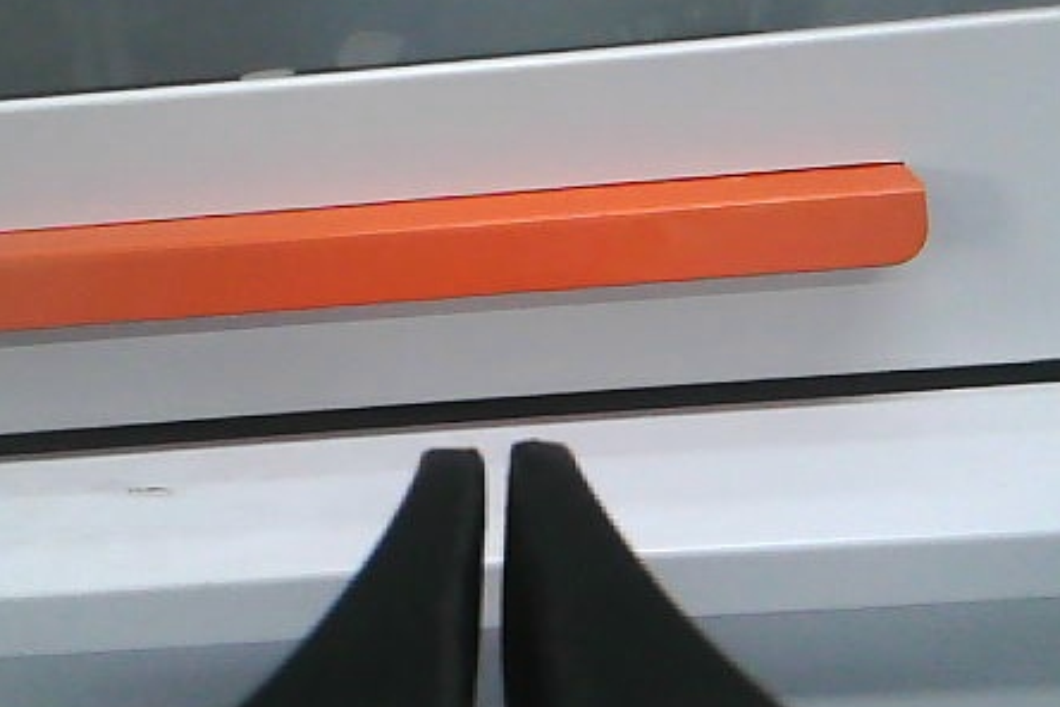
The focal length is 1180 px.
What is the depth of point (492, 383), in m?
0.354
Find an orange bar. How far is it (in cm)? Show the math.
Location: (447, 244)
Opposite edges: (322, 208), (330, 305)
Size in the image = √((330 − 322)² + (305 − 208)²) = 97 px
Actual size ≈ 2.8 cm
Distance from the camera = focal length × actual size / size in the image = 1180 × 2.8 / 97 = 34.1 cm
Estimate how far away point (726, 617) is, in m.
0.309
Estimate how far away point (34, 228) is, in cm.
34.2
